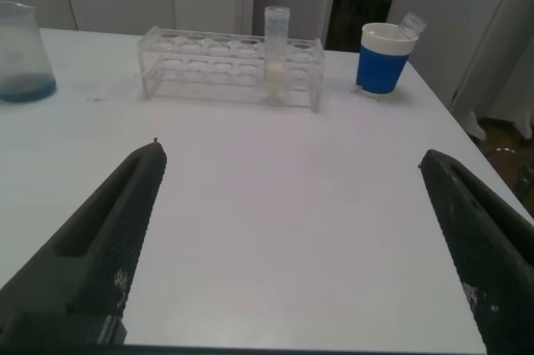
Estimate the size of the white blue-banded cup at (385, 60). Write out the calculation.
Actual span ≈ 10.2 cm
Opposite edges: (382, 94), (390, 24)
Apparent span = √((390 - 382)² + (94 - 24)²) = 70 px
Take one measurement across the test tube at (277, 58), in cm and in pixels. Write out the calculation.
Actual span ≈ 11.9 cm
Opposite edges: (277, 6), (277, 100)
Apparent span = 100 - 6 = 94 px
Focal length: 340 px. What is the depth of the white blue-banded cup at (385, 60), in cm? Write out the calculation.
Depth = focal length × actual span / apparent span = 340 × 10.2 / 70 = 49.5 cm
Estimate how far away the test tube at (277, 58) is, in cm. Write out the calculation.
Depth = focal length × actual span / apparent span = 340 × 11.9 / 94 = 43.0 cm
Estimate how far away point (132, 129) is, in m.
0.398
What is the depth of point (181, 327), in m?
0.222
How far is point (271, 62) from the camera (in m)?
0.436
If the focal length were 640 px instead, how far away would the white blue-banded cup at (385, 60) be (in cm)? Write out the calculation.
Depth = focal length × actual span / apparent span = 640 × 10.2 / 70 = 93.3 cm
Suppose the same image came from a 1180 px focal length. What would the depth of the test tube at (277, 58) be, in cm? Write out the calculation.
Depth = focal length × actual span / apparent span = 1180 × 11.9 / 94 = 149.4 cm
